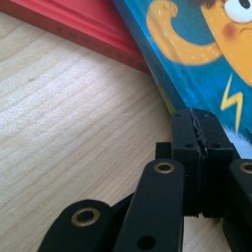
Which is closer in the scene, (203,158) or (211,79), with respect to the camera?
(203,158)

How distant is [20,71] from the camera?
11.7 centimetres

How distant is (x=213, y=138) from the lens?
7.7 centimetres

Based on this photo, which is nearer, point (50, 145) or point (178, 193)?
point (178, 193)

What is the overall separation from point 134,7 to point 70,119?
0.183 ft

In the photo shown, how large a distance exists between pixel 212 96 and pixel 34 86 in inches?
3.08

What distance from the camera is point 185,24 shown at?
102 millimetres

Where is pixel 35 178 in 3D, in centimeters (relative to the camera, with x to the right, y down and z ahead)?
(-3.6, 2.1, 10.7)

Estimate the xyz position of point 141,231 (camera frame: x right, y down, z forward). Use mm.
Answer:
(3, 22, 51)

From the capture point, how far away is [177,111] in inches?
3.75

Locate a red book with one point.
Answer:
(62,17)

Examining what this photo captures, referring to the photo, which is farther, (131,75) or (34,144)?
(131,75)

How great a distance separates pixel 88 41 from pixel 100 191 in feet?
0.233

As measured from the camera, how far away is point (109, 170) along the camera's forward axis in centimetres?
11.6

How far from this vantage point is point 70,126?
11.6cm

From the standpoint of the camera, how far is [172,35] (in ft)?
0.325

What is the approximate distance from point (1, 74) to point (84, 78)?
34 mm

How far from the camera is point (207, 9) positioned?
109mm
